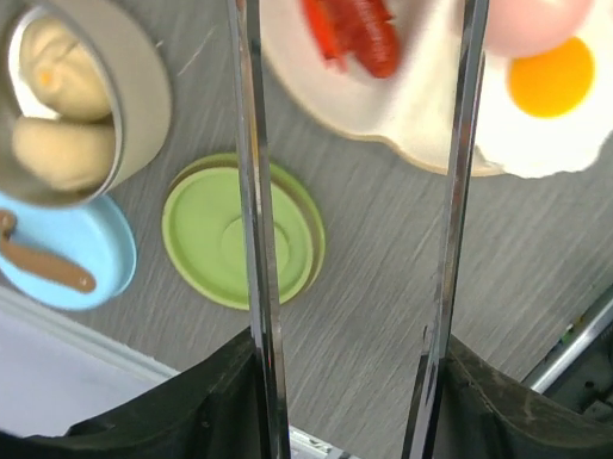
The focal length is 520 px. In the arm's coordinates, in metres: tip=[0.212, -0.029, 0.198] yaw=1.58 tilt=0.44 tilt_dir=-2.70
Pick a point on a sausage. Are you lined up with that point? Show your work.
Sausage: pixel (372, 33)
Going straight down, the gripper lands at: (410, 160)
Offset right in the picture ≈ -0.017 m
Offset up in the picture ≈ 0.072 m
Picture right, in the arm's axes = (cos(yaw), sin(yaw)) = (cos(1.58), sin(1.58)) = (-0.009, 1.000)
Picture up, in the arm's axes = (-sin(yaw), cos(yaw)) = (-1.000, -0.009)
Move = offset right * picture right + offset up * picture up = -0.017 * (-0.009, 1.000) + 0.072 * (-1.000, -0.009) = (-0.072, -0.018) m
Target = tip + move = (0.212, -0.029) + (-0.072, -0.018) = (0.140, -0.047) m
Distance to move = sqrt((-0.072)^2 + (-0.018)^2) = 0.074 m
Lined up (within 0.02 m)? 0.074 >= 0.02, so no
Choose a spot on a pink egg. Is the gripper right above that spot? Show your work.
Pink egg: pixel (537, 7)
Going straight down, the gripper lands at: (410, 160)
Offset right in the picture ≈ 0.053 m
Offset up in the picture ≈ 0.084 m
Picture right, in the arm's axes = (cos(yaw), sin(yaw)) = (cos(1.58), sin(1.58)) = (-0.009, 1.000)
Picture up, in the arm's axes = (-sin(yaw), cos(yaw)) = (-1.000, -0.009)
Move = offset right * picture right + offset up * picture up = 0.053 * (-0.009, 1.000) + 0.084 * (-1.000, -0.009) = (-0.084, 0.052) m
Target = tip + move = (0.212, -0.029) + (-0.084, 0.052) = (0.128, 0.023) m
Distance to move = sqrt((-0.084)^2 + 0.052^2) = 0.099 m
Lined up (within 0.02 m)? 0.099 >= 0.02, so no
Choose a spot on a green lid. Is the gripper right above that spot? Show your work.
Green lid: pixel (203, 225)
Going straight down, the gripper lands at: (410, 160)
Offset right in the picture ≈ -0.136 m
Offset up in the picture ≈ -0.049 m
Picture right, in the arm's axes = (cos(yaw), sin(yaw)) = (cos(1.58), sin(1.58)) = (-0.009, 1.000)
Picture up, in the arm's axes = (-sin(yaw), cos(yaw)) = (-1.000, -0.009)
Move = offset right * picture right + offset up * picture up = -0.136 * (-0.009, 1.000) + (-0.049) * (-1.000, -0.009) = (0.050, -0.136) m
Target = tip + move = (0.212, -0.029) + (0.050, -0.136) = (0.262, -0.165) m
Distance to move = sqrt(0.050^2 + (-0.136)^2) = 0.145 m
Lined up (within 0.02 m)? 0.145 >= 0.02, so no
